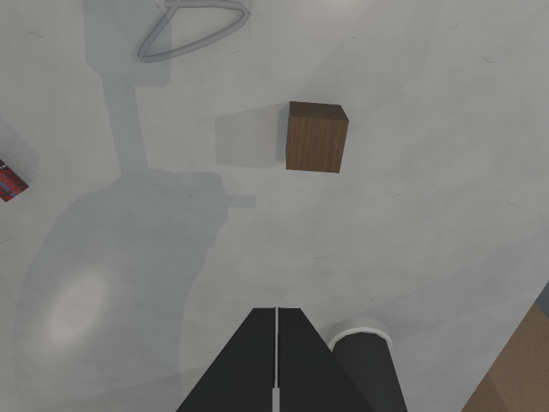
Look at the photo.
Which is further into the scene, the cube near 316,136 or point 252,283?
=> Point 252,283.
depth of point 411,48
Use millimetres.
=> Roughly 278 millimetres.
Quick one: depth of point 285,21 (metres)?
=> Roughly 0.270 metres.
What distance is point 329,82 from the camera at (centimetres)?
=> Roughly 29.4 centimetres.
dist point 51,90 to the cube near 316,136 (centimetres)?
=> Roughly 24.5 centimetres.
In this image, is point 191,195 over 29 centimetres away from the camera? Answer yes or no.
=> Yes.
